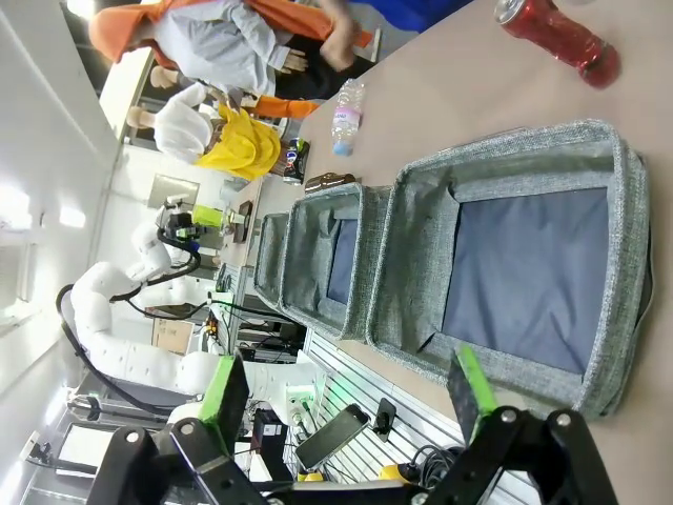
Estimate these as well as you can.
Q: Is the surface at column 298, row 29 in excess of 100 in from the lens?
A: no
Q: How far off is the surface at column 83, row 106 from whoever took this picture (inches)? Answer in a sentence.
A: The depth of the surface at column 83, row 106 is 125.4 in.
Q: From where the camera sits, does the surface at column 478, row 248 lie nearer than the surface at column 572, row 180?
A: no
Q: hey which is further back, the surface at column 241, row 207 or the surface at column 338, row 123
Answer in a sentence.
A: Between the surface at column 241, row 207 and the surface at column 338, row 123, the object deeper in the scene is the surface at column 241, row 207.
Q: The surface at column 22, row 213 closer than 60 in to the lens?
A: no
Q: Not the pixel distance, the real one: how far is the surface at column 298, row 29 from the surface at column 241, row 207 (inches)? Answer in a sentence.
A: Measured in 3D, the distance from the surface at column 298, row 29 to the surface at column 241, row 207 is 65.2 in.
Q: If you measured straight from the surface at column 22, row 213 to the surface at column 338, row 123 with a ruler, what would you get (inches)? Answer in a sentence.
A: Between the surface at column 22, row 213 and the surface at column 338, row 123, the distance is 118.7 in.
